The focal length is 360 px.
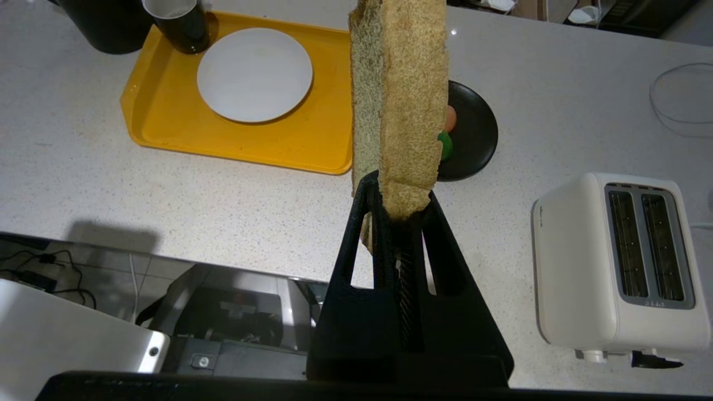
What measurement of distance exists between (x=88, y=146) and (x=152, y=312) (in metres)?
0.700

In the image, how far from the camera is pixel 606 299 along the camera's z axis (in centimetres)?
40.6

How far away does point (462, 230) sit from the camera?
591 millimetres

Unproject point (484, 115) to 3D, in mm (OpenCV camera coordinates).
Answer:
(227, -156, 648)

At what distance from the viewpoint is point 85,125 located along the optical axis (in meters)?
0.615

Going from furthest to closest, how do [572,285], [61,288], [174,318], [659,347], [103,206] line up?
[61,288], [174,318], [103,206], [572,285], [659,347]

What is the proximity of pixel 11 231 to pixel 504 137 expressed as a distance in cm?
82.2

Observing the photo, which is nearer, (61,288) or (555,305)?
(555,305)

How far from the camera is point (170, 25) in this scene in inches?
23.51

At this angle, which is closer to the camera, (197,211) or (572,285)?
(572,285)

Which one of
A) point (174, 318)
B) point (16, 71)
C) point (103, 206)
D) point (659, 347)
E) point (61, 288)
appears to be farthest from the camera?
point (61, 288)

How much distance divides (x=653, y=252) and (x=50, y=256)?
1.802 meters

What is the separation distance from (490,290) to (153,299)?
49.43 inches

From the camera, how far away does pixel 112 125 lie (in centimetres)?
61.9

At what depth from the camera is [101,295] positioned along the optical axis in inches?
52.32

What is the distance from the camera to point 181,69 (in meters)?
0.660

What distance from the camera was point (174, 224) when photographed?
570 millimetres

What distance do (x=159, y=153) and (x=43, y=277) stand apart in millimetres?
1171

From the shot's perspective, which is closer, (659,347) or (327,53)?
(659,347)

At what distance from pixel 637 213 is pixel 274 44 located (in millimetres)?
638

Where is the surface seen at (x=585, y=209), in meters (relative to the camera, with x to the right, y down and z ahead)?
(0.289, 0.010, 0.456)

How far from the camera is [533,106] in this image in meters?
0.679

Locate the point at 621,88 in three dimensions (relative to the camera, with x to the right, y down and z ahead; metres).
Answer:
(0.519, -0.224, 0.705)
